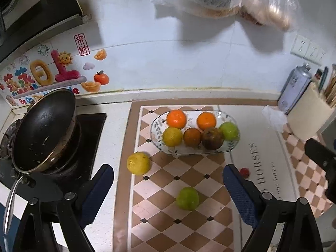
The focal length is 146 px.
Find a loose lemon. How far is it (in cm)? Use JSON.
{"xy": [138, 163], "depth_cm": 34.6}
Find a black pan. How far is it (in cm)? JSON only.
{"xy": [45, 129], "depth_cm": 40.2}
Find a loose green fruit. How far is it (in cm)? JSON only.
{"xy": [187, 198], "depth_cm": 29.9}
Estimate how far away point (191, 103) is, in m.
0.54
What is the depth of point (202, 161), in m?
0.40
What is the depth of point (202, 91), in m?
0.53
